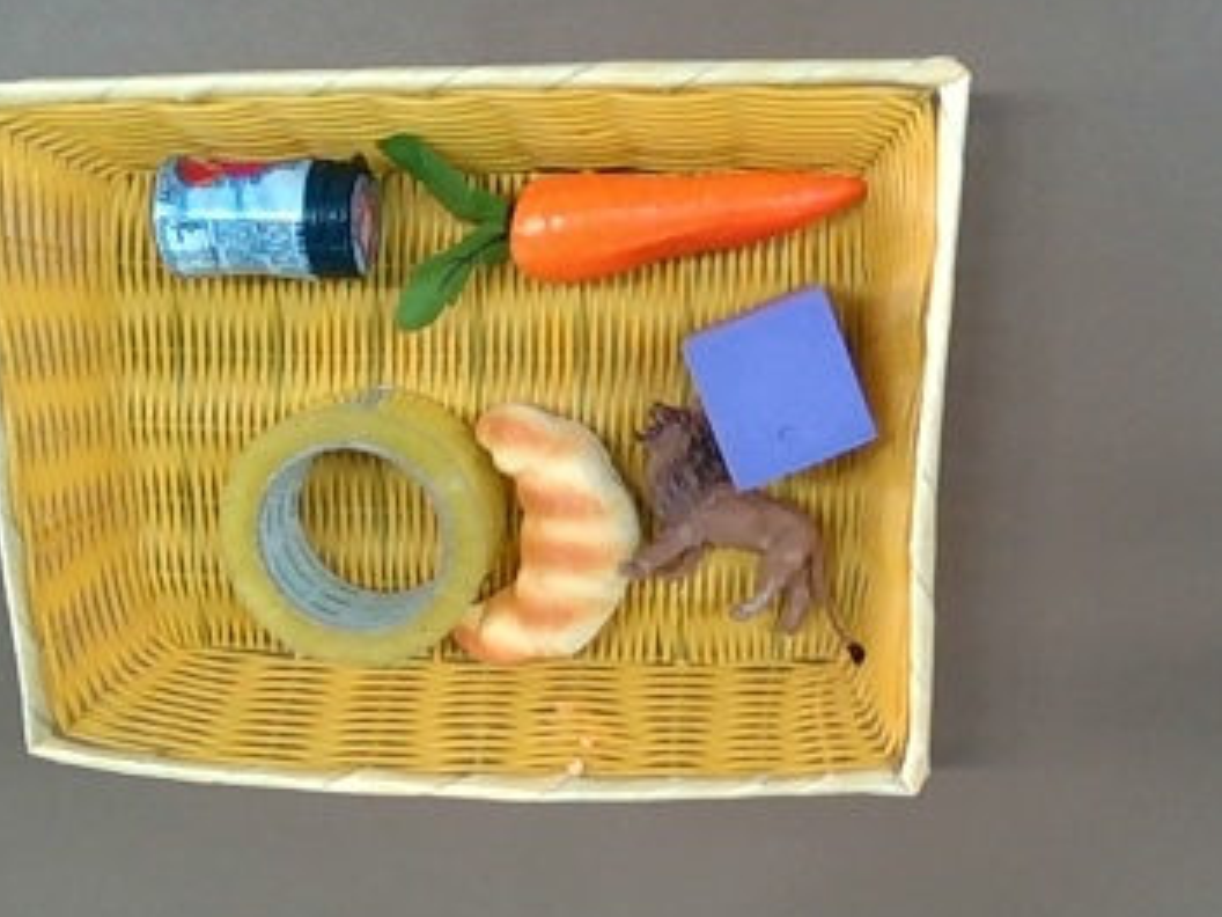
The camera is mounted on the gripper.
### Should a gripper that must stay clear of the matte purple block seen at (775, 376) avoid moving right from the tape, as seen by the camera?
yes

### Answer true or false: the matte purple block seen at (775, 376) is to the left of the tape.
false

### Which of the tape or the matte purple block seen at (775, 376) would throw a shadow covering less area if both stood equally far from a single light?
the matte purple block

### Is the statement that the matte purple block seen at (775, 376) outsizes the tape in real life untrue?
yes

